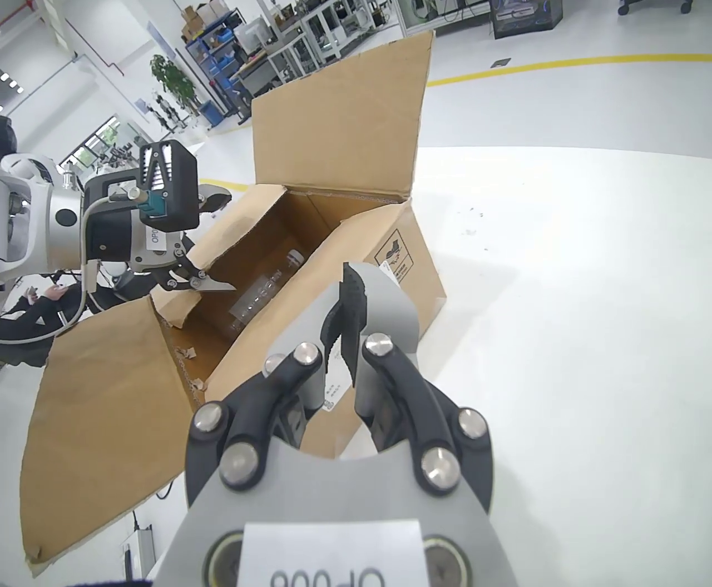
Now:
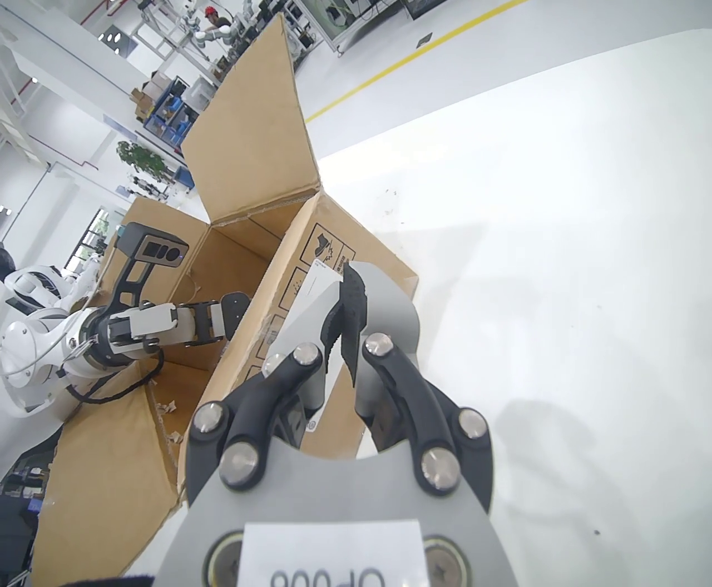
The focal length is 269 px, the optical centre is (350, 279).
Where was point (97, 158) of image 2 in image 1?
[126, 63]
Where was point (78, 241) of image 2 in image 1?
[80, 142]
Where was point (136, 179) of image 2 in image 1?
[159, 97]
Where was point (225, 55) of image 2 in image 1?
[292, 4]
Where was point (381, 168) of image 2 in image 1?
[469, 186]
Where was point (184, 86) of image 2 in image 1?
[240, 21]
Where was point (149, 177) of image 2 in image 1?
[173, 100]
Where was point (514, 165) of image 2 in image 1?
[627, 240]
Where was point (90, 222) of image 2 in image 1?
[99, 127]
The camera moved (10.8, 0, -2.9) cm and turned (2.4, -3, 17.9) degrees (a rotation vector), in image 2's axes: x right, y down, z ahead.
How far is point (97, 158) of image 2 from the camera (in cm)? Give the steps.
Same point in image 1: (126, 63)
Lens distortion: too large to triangulate
Depth ≈ 564.3 cm
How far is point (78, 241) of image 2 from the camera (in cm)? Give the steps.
Same point in image 1: (80, 142)
Lens distortion: too large to triangulate
Depth ≈ 573.5 cm
